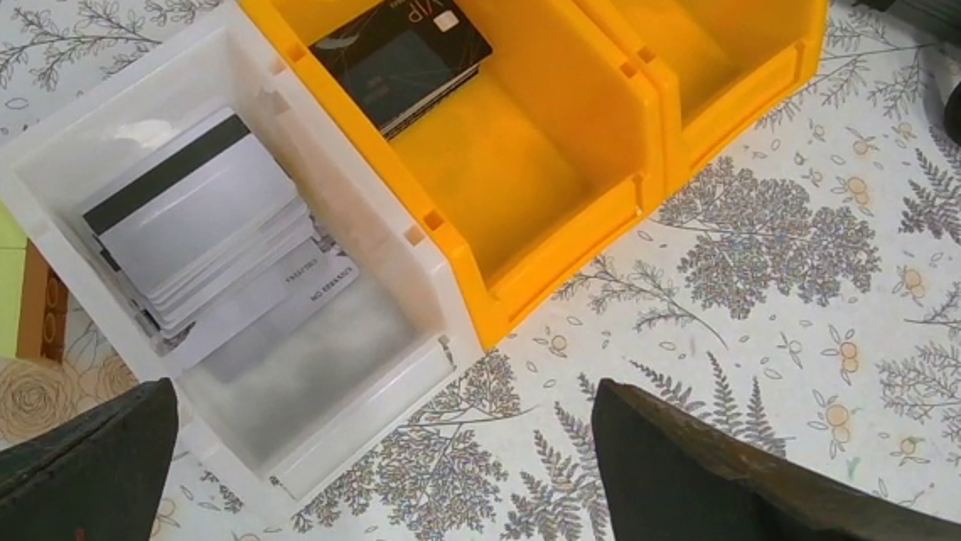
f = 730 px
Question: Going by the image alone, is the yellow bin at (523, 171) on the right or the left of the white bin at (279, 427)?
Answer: right

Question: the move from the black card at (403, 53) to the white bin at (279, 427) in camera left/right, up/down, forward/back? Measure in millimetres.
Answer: 59 left, 183 down, 20 back

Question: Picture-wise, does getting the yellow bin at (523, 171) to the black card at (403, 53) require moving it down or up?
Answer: up

